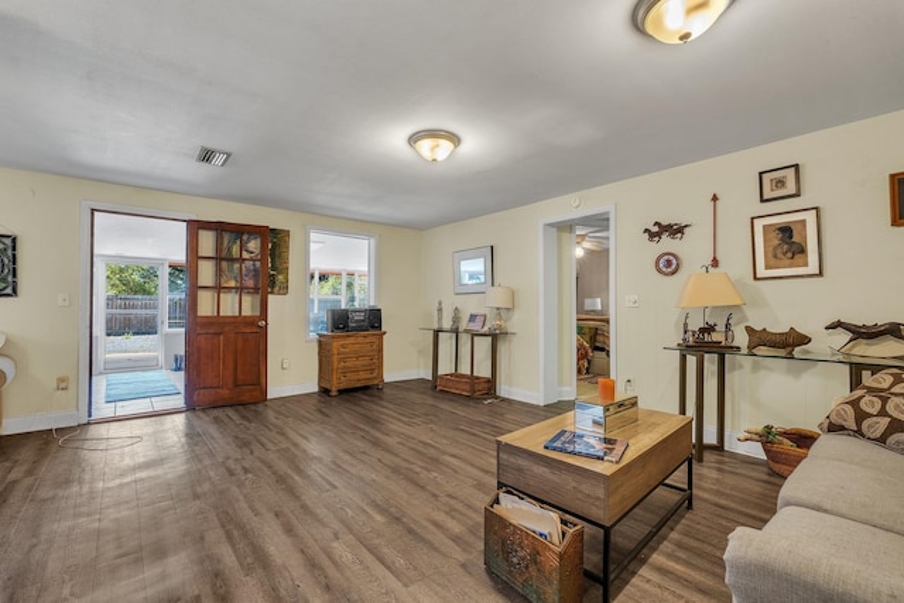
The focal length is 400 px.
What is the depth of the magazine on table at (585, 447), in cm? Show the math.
Opposite edges: (549, 438), (624, 453)
Real size ~ 32.6 cm
Size in pixels = sqrt((624 - 549)**2 + (453 - 438)**2) = 76 px
Distance = focal length * real size / size in pixels = 400 * 32.6 / 76 = 171.6 cm
